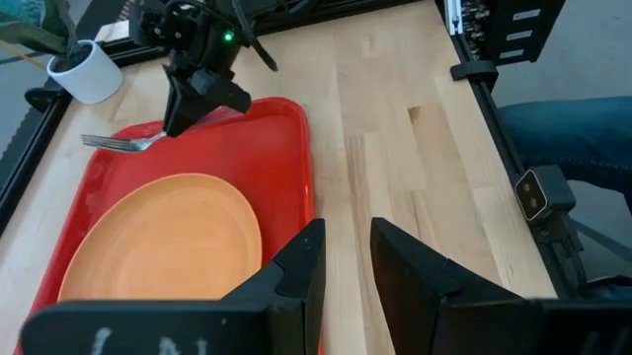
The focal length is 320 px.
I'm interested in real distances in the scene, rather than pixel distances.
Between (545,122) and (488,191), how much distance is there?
33.4 cm

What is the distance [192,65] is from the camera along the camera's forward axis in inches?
13.56

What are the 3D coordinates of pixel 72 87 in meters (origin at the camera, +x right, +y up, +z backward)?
(-0.448, 0.170, -0.575)

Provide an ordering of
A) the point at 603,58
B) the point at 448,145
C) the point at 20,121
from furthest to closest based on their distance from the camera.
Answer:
1. the point at 20,121
2. the point at 603,58
3. the point at 448,145

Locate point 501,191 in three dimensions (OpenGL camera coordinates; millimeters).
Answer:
(208, -13, -362)

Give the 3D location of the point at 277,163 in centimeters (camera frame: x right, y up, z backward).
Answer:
(-5.7, 2.5, -44.6)

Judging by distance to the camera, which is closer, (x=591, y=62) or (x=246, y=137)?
(x=246, y=137)

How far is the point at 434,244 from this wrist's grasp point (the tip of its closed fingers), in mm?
269

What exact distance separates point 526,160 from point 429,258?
2.122ft

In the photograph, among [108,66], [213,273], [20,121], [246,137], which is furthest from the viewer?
[20,121]

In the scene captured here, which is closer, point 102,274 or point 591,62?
point 102,274

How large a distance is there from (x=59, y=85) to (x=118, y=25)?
0.224m

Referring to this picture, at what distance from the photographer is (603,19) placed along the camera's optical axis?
146.4 cm

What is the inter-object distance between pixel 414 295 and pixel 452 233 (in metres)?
0.310

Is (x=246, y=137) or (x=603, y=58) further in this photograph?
(x=603, y=58)

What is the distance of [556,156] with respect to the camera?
0.584 metres

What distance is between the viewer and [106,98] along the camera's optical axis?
610mm

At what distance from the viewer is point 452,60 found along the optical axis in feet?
1.570

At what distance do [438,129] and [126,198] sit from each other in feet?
1.387

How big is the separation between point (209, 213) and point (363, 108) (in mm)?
259

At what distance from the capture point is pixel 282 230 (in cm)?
39.2

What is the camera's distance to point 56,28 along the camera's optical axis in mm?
512

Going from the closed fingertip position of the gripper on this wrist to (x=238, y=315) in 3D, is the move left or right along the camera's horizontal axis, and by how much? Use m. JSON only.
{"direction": "left", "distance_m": 0.019}

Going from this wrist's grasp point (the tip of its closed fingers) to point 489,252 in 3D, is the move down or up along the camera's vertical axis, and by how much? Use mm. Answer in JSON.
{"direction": "down", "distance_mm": 56}

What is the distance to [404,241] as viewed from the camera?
86 millimetres

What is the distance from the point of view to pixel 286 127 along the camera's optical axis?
0.476m

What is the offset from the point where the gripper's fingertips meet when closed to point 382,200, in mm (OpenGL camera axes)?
(67, -5, -277)
